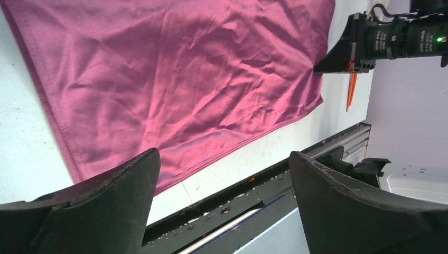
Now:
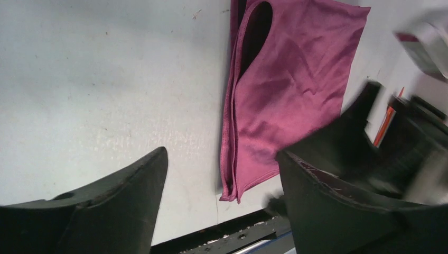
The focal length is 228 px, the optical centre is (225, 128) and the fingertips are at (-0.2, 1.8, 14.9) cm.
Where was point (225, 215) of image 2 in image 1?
[198, 194]
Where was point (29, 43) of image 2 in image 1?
out of view
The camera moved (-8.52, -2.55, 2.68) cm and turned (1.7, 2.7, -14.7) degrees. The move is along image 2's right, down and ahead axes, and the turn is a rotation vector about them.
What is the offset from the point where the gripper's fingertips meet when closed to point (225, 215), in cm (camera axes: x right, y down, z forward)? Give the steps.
Match in image 1: (198, 194)
Lens distortion: small
Without the rotation = (198, 194) rotated by (-1.7, -2.7, 14.7) degrees = (170, 191)
Disparity in x = 170 − 225 = -55 px
Pixels from centre = 170 − 225 = -55 px
Depth = (focal length × move right − pixels from centre × move ahead) ÷ disparity = (228 × (-8.52) − (-55) × 2.68) ÷ (-55) = (-1942.56 − (-147.4)) ÷ (-55) = -1795.16 ÷ (-55) = 32.6 cm
Right of the camera = (x − centre x) × depth ÷ focal length = (225 − 225) × 32.6 ÷ 228 = 0.0 cm
Down from the camera = (y − centre y) × depth ÷ focal length = (215 − 128) × 32.6 ÷ 228 = 12.4 cm
Offset = (right, down, depth) − fingertips = (0.0, 12.4, 32.6) − (-0.2, 1.8, 14.9) = (0.2, 10.6, 17.7) cm
Between the fingers? no
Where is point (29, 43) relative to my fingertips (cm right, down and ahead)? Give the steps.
Match in image 1: out of view, so can't triangulate
Estimated depth ≈ 13.6 cm
Right of the camera = (x − centre x) × depth ÷ focal length = (29 − 225) × 13.6 ÷ 228 = -11.7 cm
Down from the camera = (y − centre y) × depth ÷ focal length = (43 − 128) × 13.6 ÷ 228 = -5.1 cm
Offset = (right, down, depth) − fingertips = (-11.7, -5.1, 13.6) − (-0.2, 1.8, 14.9) = (-11.5, -6.9, -1.3) cm
Between the fingers? no
